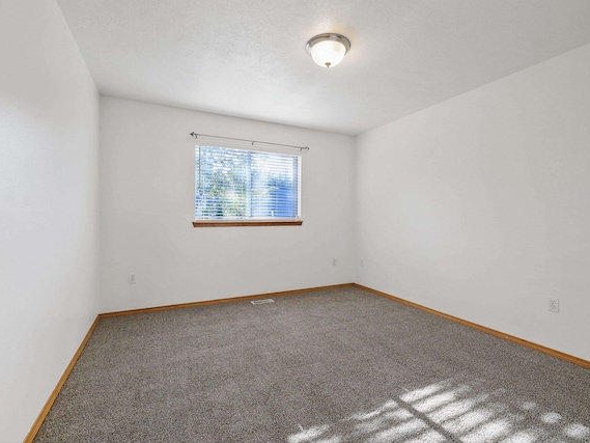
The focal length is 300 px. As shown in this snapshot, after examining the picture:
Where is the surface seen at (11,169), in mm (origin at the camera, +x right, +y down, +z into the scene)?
(-1225, -225, 1326)

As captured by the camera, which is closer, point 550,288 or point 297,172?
point 550,288

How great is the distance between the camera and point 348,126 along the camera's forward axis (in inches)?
171

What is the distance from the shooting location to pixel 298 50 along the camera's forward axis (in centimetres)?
238

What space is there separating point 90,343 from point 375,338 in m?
2.53

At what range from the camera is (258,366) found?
225 cm

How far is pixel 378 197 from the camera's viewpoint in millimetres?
4401

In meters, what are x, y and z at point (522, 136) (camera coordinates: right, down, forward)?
(2.06, -0.77, 2.67)

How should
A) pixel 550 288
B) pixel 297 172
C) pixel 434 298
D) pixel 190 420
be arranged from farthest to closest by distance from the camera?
pixel 297 172 → pixel 434 298 → pixel 550 288 → pixel 190 420

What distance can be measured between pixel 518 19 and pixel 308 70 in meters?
1.56

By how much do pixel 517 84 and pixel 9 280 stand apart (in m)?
3.84

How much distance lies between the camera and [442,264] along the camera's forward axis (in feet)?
11.2

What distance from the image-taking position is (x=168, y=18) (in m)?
2.03

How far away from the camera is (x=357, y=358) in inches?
93.3

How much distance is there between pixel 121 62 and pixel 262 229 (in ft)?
7.91

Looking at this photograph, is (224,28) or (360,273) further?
(360,273)

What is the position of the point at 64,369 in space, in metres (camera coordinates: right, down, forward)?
(-1.57, 1.02, 2.09)

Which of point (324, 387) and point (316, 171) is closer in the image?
point (324, 387)

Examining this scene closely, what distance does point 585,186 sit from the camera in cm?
227

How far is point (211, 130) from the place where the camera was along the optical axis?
3.87 meters

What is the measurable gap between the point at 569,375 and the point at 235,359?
8.03ft

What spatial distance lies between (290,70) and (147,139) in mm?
1934

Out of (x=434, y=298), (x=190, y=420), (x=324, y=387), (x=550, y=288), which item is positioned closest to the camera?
(x=190, y=420)
